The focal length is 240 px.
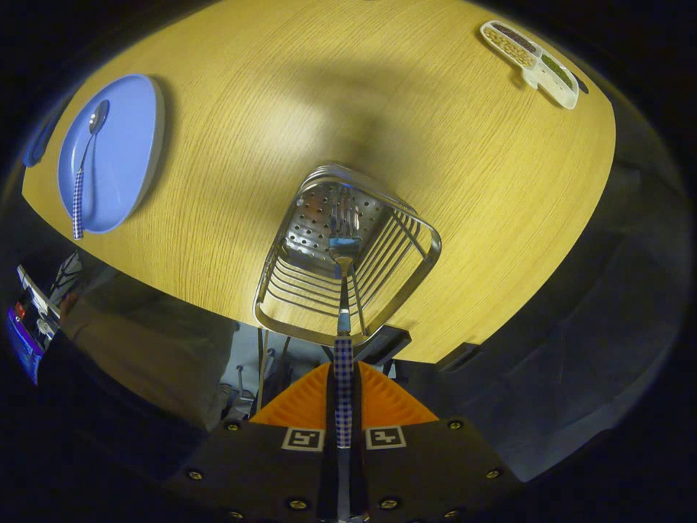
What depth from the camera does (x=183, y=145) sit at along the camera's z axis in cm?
14.9

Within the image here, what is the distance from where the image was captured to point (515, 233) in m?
0.228

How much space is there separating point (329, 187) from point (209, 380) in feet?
1.243

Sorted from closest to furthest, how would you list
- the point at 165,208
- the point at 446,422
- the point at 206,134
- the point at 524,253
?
the point at 446,422
the point at 206,134
the point at 165,208
the point at 524,253

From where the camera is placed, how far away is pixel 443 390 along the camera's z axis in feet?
2.485

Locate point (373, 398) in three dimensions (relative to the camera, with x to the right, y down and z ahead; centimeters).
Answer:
(1.2, 7.1, 9.1)

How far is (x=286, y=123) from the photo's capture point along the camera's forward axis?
0.504ft

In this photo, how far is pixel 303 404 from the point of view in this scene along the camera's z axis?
3.39 inches

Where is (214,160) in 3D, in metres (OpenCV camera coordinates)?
(-0.113, -0.101, 0.163)

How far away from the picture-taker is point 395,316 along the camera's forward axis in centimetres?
29.1

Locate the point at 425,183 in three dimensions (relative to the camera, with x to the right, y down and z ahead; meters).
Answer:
(0.067, -0.079, 0.192)

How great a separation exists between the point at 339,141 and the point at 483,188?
0.143 m

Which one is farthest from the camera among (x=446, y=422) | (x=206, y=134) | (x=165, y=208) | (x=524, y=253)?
(x=524, y=253)

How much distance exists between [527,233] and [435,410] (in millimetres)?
880

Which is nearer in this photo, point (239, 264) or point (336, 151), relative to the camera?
point (336, 151)

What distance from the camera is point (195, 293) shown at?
0.242 meters

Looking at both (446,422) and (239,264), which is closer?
(446,422)

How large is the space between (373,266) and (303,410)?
17.4 cm

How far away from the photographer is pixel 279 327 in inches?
5.44

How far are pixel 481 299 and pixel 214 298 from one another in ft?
1.138

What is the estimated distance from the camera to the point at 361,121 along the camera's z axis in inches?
6.18

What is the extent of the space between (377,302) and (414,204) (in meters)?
0.137

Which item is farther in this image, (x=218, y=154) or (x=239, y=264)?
(x=239, y=264)
